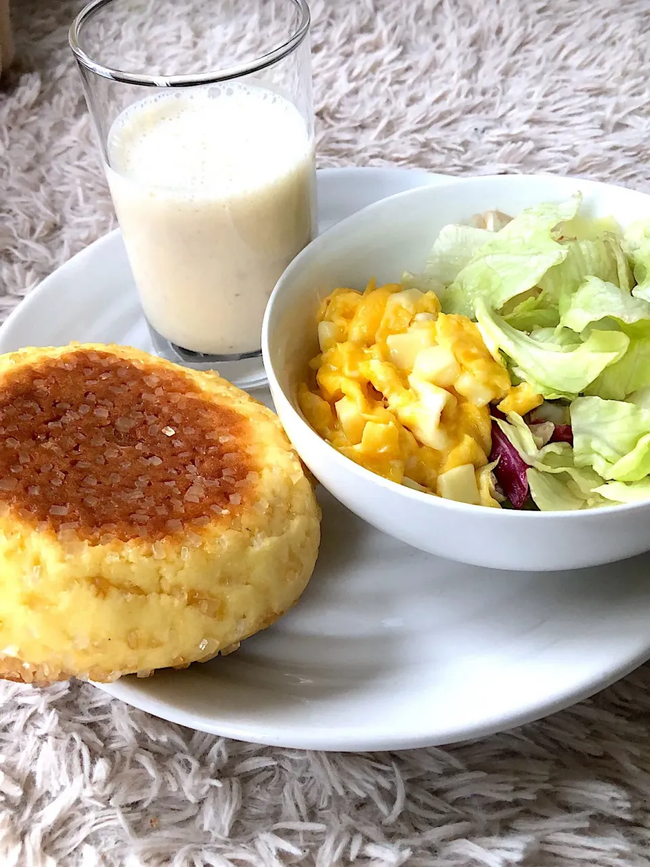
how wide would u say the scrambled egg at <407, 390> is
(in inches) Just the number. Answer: 2.0
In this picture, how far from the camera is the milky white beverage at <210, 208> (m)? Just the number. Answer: 0.409
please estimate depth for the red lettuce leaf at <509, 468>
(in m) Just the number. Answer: 0.374
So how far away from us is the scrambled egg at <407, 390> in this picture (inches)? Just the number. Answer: 15.0
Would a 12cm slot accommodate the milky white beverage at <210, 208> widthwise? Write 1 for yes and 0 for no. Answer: 1
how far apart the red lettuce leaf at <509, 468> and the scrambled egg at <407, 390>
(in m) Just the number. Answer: 0.035
